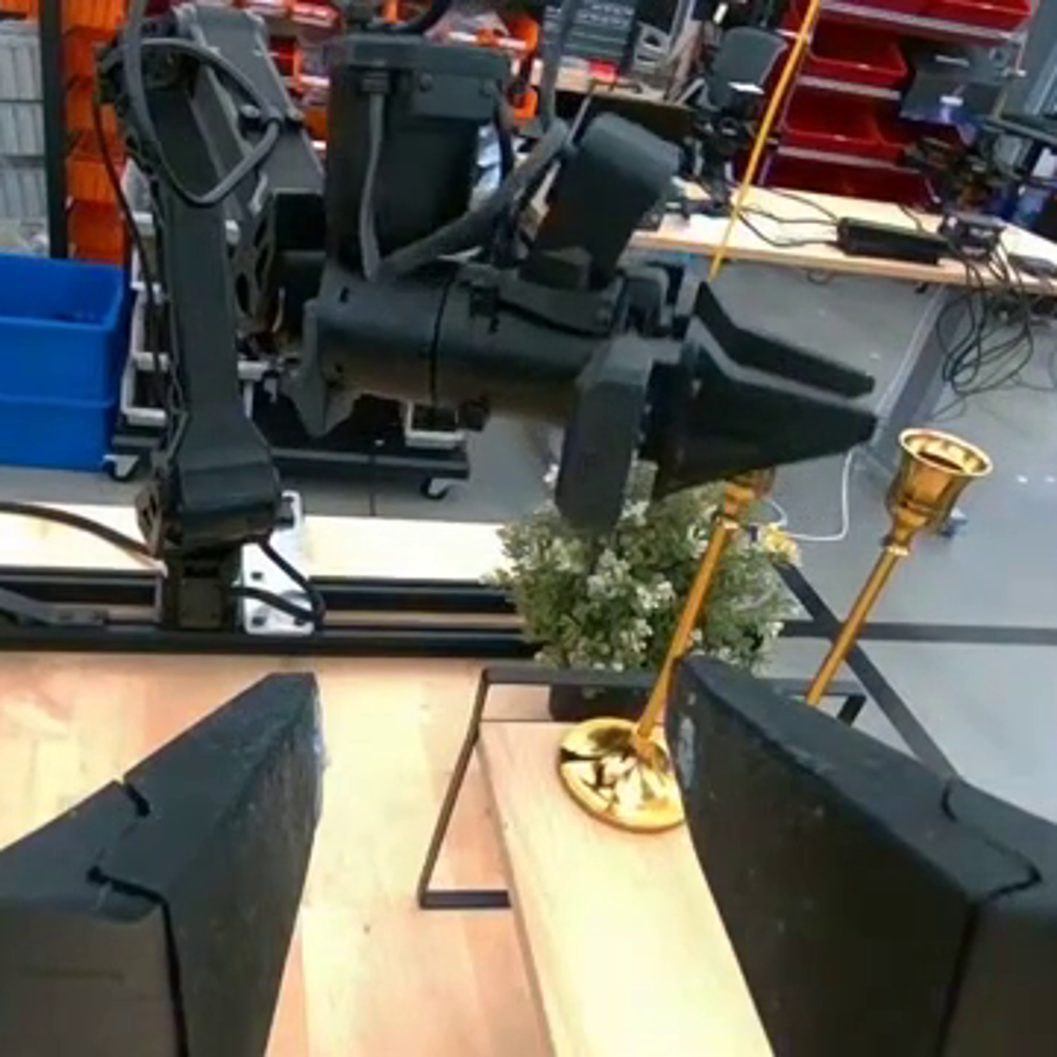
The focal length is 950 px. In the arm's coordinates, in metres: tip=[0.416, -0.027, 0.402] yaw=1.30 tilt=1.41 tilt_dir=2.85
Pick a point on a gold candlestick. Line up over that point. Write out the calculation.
Gold candlestick: at (615, 753)
Going straight down, the gripper lands: below the picture
Error right in the picture ≈ 0.122 m
Error up in the picture ≈ 0.263 m
Picture right, in the arm's axes = (cos(yaw), sin(yaw)) = (cos(1.30), sin(1.30)) = (0.267, 0.964)
Picture up, in the arm's axes = (-sin(yaw), cos(yaw)) = (-0.964, 0.267)
Move = error right * picture right + error up * picture up = 0.122 * (0.267, 0.964) + 0.263 * (-0.964, 0.267) = (-0.221, 0.188) m
New position = tip + move = (0.416, -0.027) + (-0.221, 0.188) = (0.195, 0.161) m
Length of the move = sqrt((-0.221)^2 + 0.188^2) = 0.290 m
Lined up to begin with (within 0.02 m)? 0.290 >= 0.02, so no
